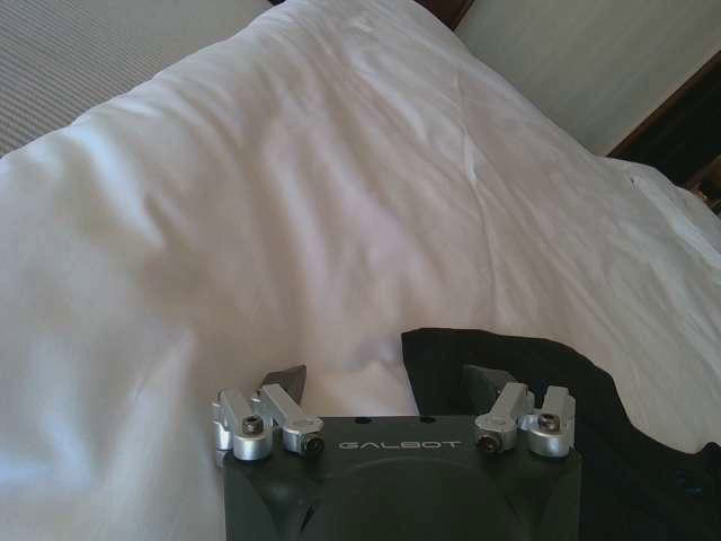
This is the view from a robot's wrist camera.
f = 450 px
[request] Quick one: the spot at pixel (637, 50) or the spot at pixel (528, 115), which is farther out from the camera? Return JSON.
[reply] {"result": "spot at pixel (637, 50)"}
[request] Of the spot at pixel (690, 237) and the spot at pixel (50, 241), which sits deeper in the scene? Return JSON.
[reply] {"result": "spot at pixel (690, 237)"}
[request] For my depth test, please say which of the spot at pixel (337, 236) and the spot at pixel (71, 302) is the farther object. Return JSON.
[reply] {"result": "spot at pixel (337, 236)"}
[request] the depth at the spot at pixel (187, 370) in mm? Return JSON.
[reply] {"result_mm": 169}
